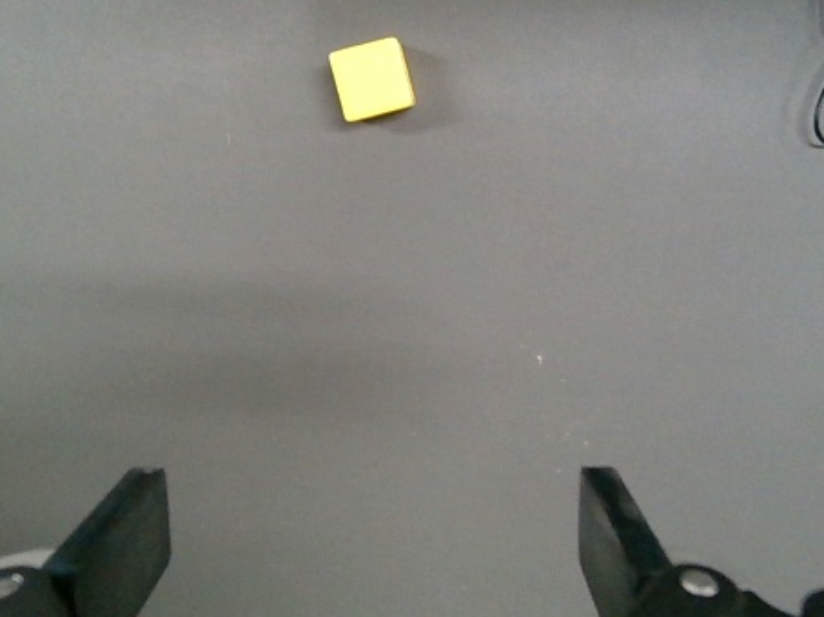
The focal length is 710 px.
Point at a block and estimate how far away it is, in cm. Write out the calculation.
Position in the image: (371, 80)
Edges: (335, 90), (411, 71)
Size in pixels = √((411 − 335)² + (90 − 71)²) = 78 px
Real size ≈ 5.6 cm
Depth = focal length × real size / size in pixels = 710 × 5.6 / 78 = 51.0 cm
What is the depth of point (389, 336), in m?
0.59
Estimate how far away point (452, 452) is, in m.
0.60
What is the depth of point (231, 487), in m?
0.62
